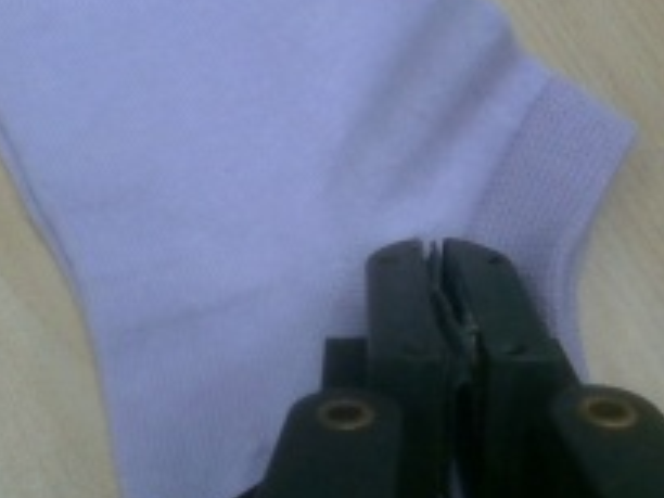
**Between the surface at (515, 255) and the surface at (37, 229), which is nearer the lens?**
The surface at (515, 255).

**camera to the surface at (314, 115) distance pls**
Approx. 11.5 cm.

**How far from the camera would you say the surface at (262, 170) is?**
Approx. 11.2 cm.

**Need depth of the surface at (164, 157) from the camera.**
Approx. 11.4 cm.

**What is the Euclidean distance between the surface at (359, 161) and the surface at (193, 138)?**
Approx. 2.7 cm.

